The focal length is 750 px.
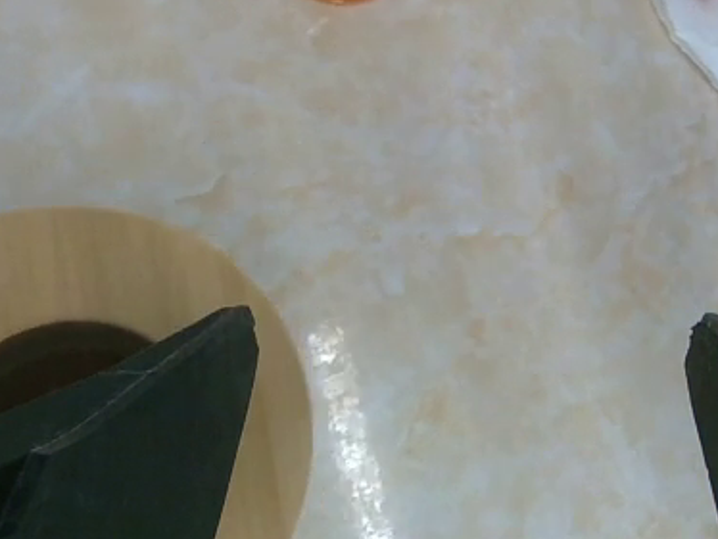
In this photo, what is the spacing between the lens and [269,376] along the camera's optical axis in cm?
21.2

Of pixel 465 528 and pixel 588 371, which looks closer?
pixel 465 528

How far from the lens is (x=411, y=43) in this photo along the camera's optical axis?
423mm

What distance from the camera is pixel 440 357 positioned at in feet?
1.300

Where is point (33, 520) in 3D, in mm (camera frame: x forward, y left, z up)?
(83, 33, -26)

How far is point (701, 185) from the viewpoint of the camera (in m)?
0.498

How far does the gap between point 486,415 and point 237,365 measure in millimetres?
279

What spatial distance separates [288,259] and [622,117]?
252 millimetres

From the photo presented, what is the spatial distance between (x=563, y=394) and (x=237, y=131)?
0.230 m

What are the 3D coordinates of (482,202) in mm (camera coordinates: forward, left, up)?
(423, -71, 38)

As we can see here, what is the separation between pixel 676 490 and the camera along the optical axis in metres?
0.445

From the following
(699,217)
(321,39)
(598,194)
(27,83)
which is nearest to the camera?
(27,83)

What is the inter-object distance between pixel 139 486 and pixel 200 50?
11.93 inches

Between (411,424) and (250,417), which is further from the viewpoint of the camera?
(411,424)

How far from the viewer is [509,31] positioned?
45.2cm

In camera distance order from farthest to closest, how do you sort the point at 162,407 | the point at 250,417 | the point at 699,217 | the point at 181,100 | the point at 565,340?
the point at 699,217, the point at 565,340, the point at 181,100, the point at 250,417, the point at 162,407

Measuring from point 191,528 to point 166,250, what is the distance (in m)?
0.098

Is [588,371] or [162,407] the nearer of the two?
[162,407]

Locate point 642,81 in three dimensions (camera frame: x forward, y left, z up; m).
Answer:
(0.492, -0.195, 0.130)

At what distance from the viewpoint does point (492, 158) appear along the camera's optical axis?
43.1 cm

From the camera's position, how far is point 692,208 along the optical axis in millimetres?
490

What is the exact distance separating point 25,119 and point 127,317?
0.178 metres

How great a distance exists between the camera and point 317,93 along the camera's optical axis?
394 mm
